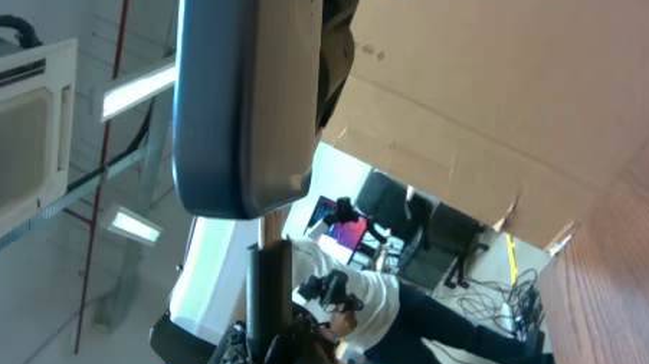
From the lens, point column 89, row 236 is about 3.54 metres away.
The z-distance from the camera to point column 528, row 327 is 2.35 metres.
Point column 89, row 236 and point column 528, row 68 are 3.59 metres apart.
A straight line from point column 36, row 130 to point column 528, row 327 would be 2.48 metres long.
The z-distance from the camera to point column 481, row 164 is 0.84 metres.
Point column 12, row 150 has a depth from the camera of 1.87 metres.
